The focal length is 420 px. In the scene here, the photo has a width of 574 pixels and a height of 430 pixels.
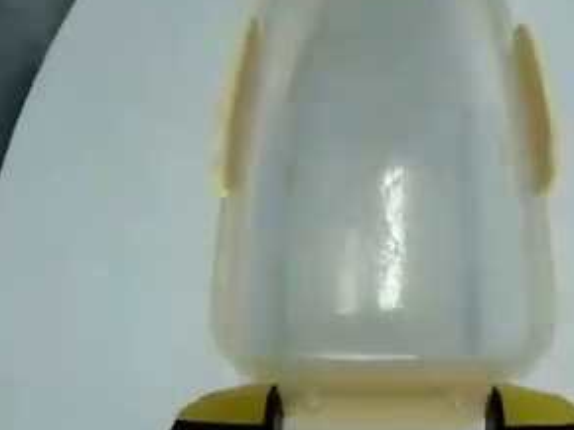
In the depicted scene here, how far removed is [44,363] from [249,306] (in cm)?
16.0

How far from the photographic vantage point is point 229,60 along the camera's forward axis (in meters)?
0.268

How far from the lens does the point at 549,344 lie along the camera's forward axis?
0.628 ft

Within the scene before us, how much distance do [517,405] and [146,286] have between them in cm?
20.2

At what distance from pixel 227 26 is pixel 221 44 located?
1.7 cm

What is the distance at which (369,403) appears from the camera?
11.2cm

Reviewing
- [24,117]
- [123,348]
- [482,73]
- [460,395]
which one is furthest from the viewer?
[24,117]

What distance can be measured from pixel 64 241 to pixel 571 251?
12.43 inches

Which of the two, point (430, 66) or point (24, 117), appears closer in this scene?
point (430, 66)

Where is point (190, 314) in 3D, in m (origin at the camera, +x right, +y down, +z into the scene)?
(-0.055, 0.055, 0.225)

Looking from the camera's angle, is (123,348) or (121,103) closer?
(123,348)

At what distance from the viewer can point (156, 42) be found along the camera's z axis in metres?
0.282

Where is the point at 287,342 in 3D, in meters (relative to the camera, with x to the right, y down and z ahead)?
(-0.001, 0.054, 0.175)

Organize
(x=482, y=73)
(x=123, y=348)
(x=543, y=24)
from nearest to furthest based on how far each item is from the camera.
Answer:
(x=482, y=73) → (x=123, y=348) → (x=543, y=24)

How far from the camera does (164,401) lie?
0.213 meters

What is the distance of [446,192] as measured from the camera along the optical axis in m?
0.179

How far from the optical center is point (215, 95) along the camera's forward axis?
26.1 cm

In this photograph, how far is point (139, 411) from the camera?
213 millimetres

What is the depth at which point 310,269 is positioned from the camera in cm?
18.1

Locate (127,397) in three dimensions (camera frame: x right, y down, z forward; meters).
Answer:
(-0.098, 0.104, 0.216)

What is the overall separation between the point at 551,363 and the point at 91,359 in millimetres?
267

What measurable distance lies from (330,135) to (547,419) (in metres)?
0.154
